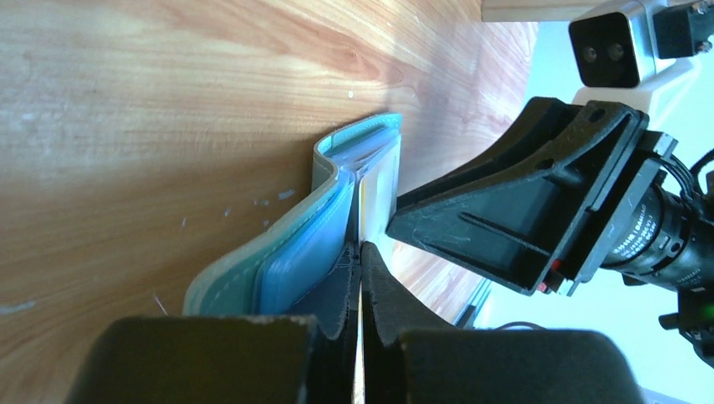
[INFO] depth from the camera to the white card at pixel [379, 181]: 16 centimetres
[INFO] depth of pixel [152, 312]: 10 centimetres
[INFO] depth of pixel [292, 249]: 11 centimetres
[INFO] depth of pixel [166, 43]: 8 centimetres
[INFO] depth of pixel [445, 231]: 18 centimetres
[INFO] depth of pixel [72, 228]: 8 centimetres
